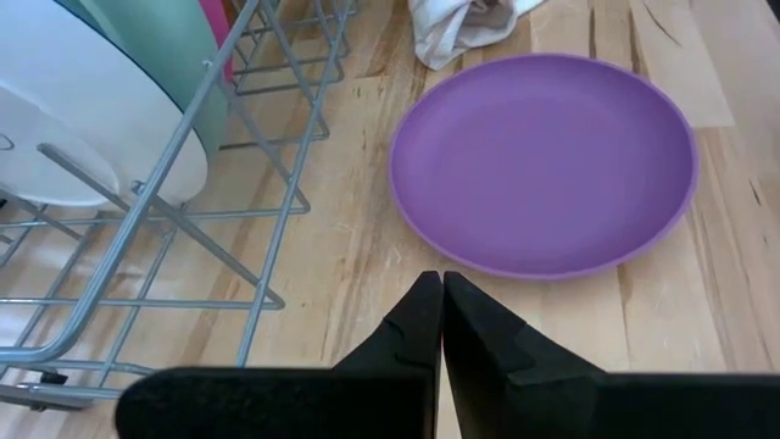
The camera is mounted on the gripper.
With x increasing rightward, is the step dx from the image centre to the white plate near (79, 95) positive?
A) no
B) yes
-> A
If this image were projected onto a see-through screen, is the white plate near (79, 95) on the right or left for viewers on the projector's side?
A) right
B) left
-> B
